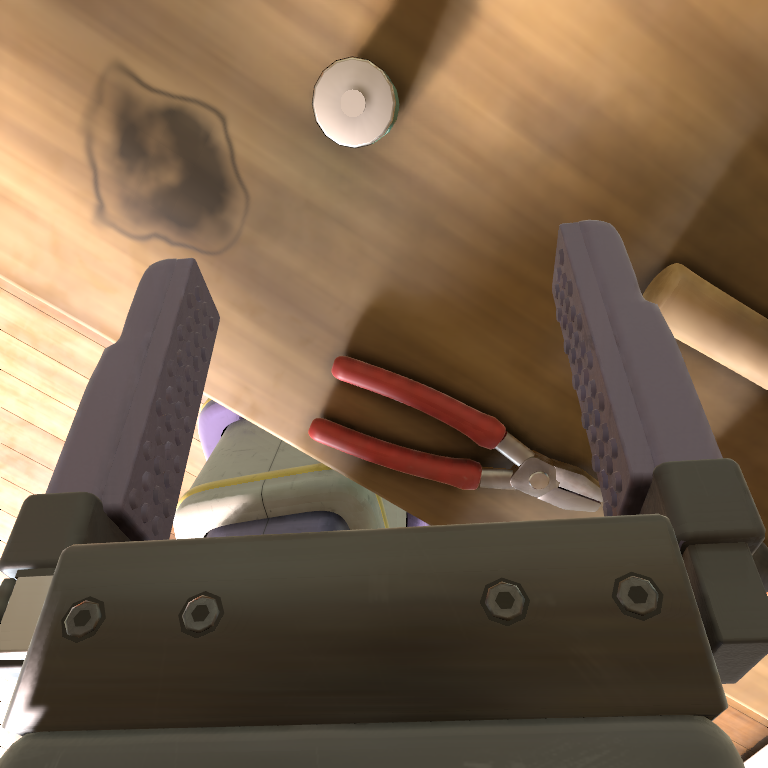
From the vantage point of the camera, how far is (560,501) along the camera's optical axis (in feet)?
1.223

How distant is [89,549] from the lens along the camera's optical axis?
0.074 metres

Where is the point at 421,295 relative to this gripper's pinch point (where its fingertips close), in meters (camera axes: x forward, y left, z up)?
(0.215, -0.021, 0.025)

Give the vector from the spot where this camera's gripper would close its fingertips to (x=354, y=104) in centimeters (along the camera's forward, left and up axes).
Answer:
(12.5, 1.0, 8.8)

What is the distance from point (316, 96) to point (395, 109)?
33mm

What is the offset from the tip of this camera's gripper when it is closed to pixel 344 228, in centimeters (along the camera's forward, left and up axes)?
(20.3, 1.9, 5.8)

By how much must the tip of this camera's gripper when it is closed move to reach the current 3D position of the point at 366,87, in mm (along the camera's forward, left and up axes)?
(125, 6, 94)

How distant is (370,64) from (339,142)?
0.031m

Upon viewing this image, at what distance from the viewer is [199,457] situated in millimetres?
1383

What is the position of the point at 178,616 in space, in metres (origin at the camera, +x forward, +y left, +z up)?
(0.068, 0.022, -0.024)

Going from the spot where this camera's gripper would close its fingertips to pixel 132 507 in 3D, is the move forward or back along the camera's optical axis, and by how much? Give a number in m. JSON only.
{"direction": "back", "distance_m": 0.035}

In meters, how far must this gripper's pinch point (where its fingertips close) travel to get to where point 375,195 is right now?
0.210

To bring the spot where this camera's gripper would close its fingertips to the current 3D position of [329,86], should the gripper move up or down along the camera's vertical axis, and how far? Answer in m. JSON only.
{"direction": "up", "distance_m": 0.095}

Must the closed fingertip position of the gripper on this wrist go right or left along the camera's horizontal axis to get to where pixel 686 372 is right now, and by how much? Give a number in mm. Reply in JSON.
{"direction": "right", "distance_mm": 45}

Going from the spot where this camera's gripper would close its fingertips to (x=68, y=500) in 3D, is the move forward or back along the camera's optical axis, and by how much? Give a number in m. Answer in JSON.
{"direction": "back", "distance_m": 0.041}

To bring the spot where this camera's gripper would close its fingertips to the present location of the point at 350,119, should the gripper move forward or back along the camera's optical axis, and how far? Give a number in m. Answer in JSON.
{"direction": "forward", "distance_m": 0.129}

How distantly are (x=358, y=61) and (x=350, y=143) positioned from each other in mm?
30

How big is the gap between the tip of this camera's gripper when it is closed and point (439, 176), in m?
0.210

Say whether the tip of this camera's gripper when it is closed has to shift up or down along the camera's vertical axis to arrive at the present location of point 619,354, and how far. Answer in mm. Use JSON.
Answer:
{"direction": "down", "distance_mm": 18}

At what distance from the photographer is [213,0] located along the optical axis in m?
0.295
